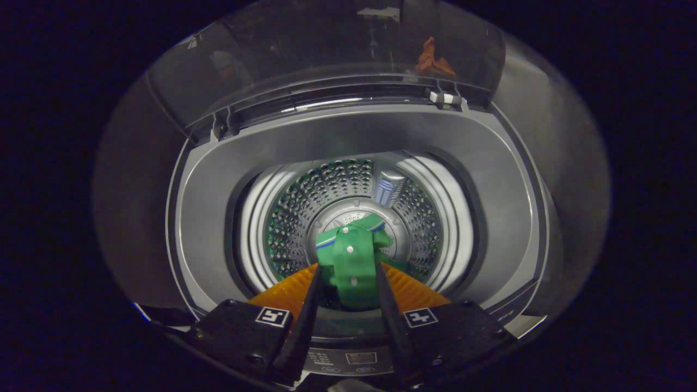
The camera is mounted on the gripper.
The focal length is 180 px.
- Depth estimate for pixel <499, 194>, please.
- Pixel <499, 194> sits about 0.113 meters away.
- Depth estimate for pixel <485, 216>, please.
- Pixel <485, 216> sits about 0.127 meters away.
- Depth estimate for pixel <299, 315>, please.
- Pixel <299, 315> sits about 0.069 meters away.
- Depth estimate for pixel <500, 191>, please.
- Pixel <500, 191> sits about 0.110 meters away.
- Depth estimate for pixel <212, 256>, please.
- Pixel <212, 256> sits about 0.121 meters away.
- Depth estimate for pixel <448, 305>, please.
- Pixel <448, 305> sits about 0.064 meters away.
